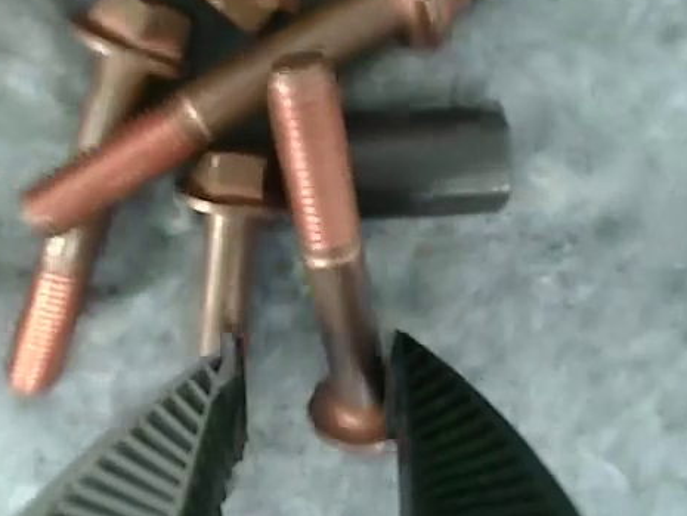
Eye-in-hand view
1. what is distance of the bolts at (x=284, y=101) to the camera
A rough figure will do.
9 centimetres.
2. How far is pixel (x=528, y=189) from me, looking through this camera? A rough figure will do.
12 centimetres.
3. camera to pixel (x=310, y=219) distance pls
A rough figure will do.
10 centimetres.
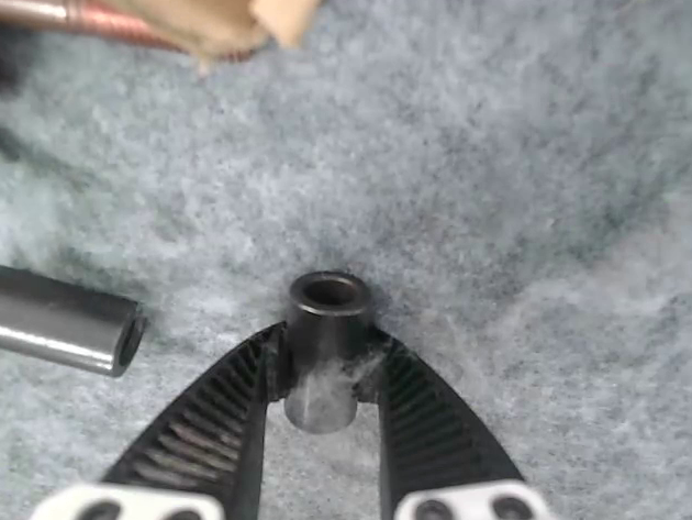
4. what is distance of the black sleeve at (x=322, y=364) to the camera
A rough figure will do.
10 centimetres.
5. How far is pixel (x=473, y=166) from me, looking through this camera? A rough figure will do.
10 centimetres.
6. camera to pixel (x=489, y=262) distance pls
A rough figure will do.
11 centimetres.
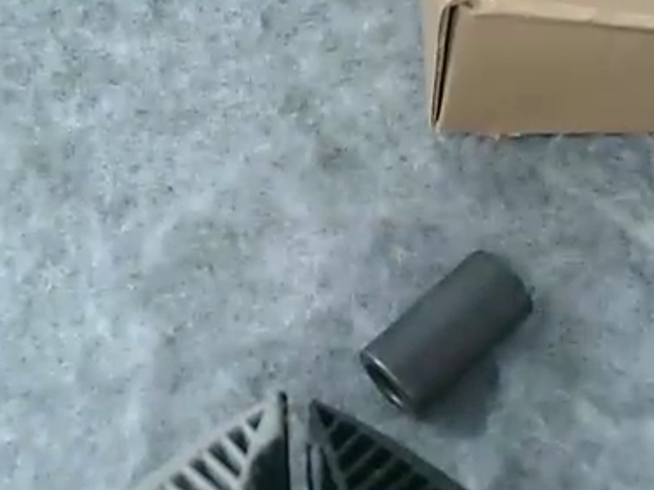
7. what is distance of pixel (x=68, y=360) to the camera
A rough figure will do.
17 centimetres.
8. How far is the loose black sleeve at (x=447, y=332) from me, looking through this camera? A rough figure will do.
15 centimetres.
9. camera to pixel (x=492, y=262) distance pls
A rough figure will do.
16 centimetres.
